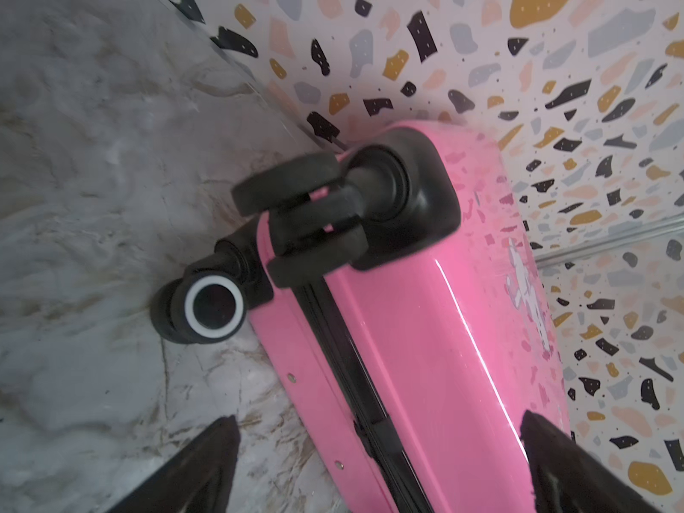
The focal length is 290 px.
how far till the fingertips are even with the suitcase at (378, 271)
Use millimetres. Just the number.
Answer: 112
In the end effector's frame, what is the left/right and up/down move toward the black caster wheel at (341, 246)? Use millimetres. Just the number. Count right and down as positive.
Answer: (-19, -33)
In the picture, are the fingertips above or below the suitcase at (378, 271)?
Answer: below
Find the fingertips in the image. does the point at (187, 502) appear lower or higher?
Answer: lower
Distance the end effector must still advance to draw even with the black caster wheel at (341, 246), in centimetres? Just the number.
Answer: 6.6
